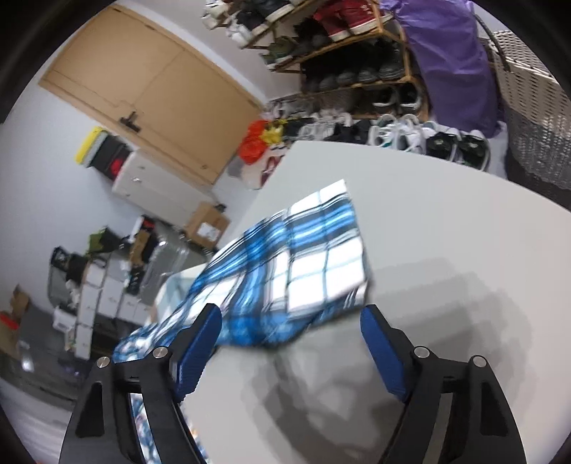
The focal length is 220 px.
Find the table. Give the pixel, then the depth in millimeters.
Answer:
(445, 221), 111 millimeters

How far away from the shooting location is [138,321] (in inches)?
52.23

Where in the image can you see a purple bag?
(453, 60)

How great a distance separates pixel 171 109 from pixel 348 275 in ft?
5.942

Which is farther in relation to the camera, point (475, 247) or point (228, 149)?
point (228, 149)

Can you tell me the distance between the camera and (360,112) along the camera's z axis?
2.815ft

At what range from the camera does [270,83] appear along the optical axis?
1.302m

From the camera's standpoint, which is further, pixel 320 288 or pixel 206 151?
pixel 206 151

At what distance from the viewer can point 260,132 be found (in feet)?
4.194

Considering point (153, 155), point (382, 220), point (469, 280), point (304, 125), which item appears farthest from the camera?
point (153, 155)

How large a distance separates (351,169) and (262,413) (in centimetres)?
21.2

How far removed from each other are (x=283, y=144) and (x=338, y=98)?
1.371 ft

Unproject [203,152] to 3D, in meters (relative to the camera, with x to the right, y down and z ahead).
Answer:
(-0.727, -0.764, 1.568)

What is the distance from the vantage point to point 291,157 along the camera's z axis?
238 millimetres

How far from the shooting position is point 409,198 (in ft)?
0.434

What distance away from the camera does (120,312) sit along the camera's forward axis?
1.206 metres

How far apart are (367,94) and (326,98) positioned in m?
0.218

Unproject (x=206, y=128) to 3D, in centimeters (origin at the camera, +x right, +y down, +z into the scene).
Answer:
(-69.1, -95.1, 148.3)

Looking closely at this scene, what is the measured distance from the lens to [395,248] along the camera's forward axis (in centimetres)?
12.7
